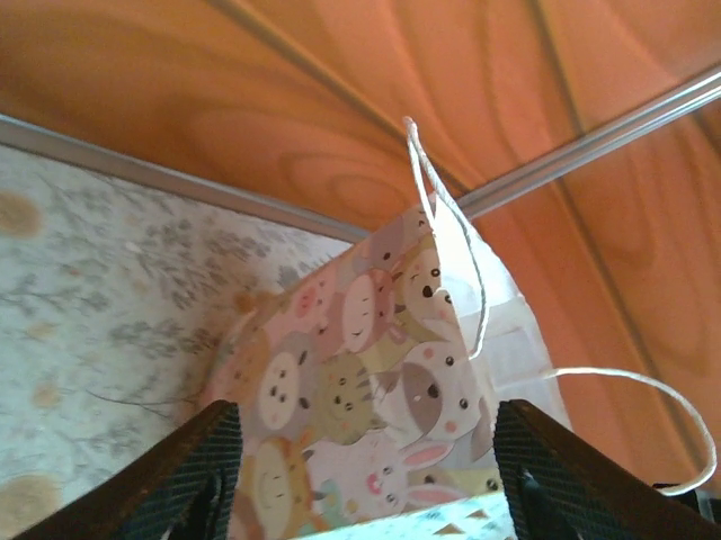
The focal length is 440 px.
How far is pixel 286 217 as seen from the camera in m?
0.630

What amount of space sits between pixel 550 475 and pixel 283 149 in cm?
51.5

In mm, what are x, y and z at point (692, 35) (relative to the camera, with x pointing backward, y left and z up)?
(-545, -414, 293)

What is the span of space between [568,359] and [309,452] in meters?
0.585

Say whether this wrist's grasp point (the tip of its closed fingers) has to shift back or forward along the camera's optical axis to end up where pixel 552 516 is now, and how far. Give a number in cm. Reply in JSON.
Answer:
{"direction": "back", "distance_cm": 1.7}

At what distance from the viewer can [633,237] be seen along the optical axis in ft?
2.220

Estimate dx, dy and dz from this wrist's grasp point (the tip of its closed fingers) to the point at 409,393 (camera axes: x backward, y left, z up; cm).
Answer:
(-12.5, -2.3, -2.9)

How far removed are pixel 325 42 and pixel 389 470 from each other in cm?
36.8

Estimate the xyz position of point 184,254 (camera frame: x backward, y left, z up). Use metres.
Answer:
(-0.440, 0.177, 0.014)

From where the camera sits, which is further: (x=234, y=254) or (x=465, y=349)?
(x=234, y=254)

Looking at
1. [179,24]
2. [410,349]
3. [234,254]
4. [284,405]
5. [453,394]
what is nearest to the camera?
[453,394]

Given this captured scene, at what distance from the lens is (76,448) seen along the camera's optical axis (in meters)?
0.295

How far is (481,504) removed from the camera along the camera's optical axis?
200 mm

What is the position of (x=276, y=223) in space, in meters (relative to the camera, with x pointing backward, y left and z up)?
(-0.605, 0.116, 0.063)

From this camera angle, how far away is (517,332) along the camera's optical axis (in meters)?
0.351

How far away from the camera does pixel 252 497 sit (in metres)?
0.267

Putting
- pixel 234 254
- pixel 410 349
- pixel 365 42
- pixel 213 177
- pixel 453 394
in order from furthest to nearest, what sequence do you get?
pixel 213 177
pixel 234 254
pixel 365 42
pixel 410 349
pixel 453 394

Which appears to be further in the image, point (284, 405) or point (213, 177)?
point (213, 177)

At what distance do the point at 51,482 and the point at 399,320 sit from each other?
0.247 meters

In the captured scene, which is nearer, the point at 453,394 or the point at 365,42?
the point at 453,394

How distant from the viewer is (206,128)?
46.1cm

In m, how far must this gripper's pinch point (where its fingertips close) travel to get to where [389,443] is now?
0.137

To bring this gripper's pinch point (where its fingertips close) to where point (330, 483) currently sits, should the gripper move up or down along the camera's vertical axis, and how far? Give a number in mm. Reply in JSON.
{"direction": "down", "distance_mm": 82}

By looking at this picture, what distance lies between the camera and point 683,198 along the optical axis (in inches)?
25.50

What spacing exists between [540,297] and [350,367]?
1.903 ft

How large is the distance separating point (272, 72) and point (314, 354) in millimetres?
290

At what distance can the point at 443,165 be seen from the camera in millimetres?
689
